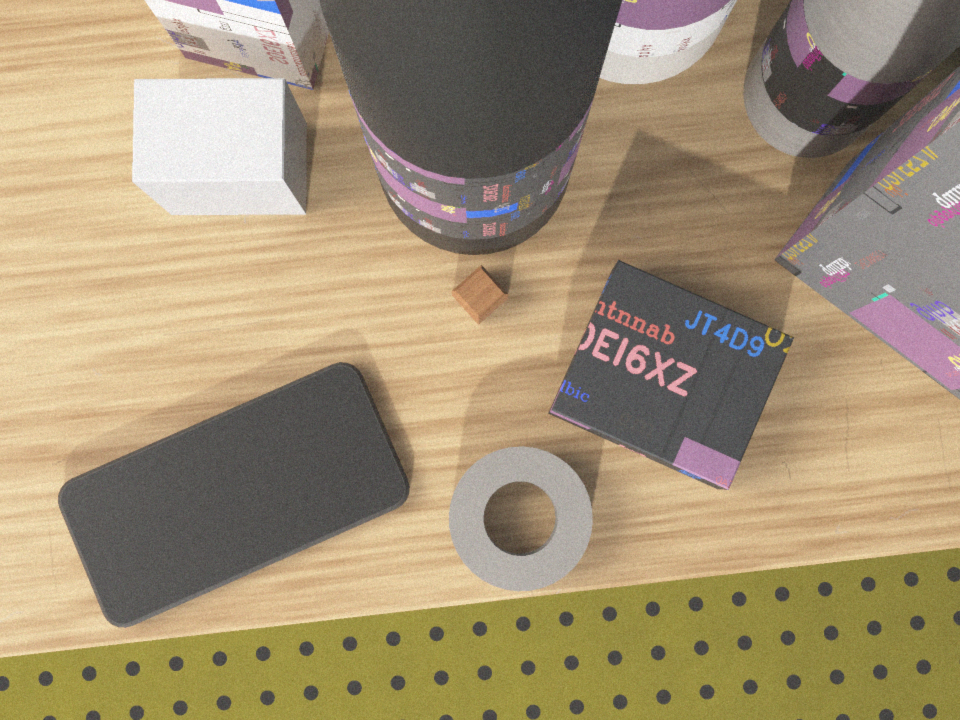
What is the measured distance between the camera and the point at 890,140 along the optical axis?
504mm

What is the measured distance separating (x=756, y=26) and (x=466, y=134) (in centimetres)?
27.2

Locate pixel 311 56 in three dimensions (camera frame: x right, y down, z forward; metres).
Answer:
(-0.074, -0.133, 0.588)

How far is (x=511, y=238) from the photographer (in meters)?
0.581

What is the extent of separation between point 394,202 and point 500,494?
138 mm

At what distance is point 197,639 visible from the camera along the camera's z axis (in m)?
1.423

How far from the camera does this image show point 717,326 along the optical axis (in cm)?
57.3

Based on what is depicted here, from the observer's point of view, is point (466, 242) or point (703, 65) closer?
point (466, 242)

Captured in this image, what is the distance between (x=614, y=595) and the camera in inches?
56.16

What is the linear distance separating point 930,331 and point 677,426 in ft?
0.360

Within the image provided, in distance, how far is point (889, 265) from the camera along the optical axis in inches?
20.00

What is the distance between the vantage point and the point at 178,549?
1.920 feet

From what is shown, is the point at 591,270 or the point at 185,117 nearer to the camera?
the point at 185,117

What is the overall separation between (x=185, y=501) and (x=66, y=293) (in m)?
0.110

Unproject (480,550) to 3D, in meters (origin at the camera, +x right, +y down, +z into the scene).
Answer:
(0.000, 0.082, 0.575)

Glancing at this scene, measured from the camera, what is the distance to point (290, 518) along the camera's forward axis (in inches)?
23.09

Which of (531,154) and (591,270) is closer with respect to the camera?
(531,154)
